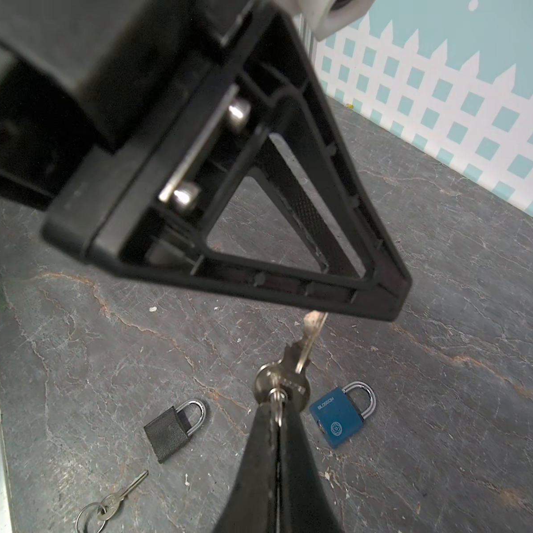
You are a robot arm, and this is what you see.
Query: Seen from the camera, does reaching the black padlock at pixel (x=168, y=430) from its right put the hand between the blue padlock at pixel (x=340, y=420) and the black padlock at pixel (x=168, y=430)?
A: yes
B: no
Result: A
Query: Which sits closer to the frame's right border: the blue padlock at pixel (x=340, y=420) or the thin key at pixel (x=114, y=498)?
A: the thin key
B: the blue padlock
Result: B
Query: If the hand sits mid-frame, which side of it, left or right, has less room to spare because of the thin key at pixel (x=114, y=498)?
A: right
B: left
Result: B
